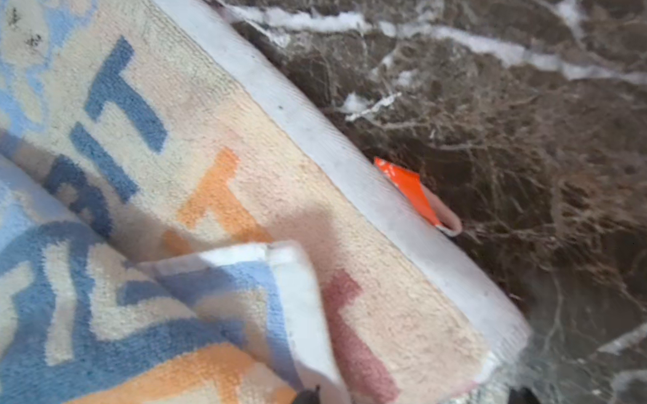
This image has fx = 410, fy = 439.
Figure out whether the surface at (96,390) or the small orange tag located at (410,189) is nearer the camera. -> The small orange tag located at (410,189).
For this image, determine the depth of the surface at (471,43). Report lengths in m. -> 0.119 m.
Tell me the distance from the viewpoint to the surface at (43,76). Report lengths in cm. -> 19.8 cm.
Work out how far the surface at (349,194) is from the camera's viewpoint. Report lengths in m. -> 0.140 m.
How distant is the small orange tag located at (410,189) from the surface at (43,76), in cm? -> 16.4 cm.
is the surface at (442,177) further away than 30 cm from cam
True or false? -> False.
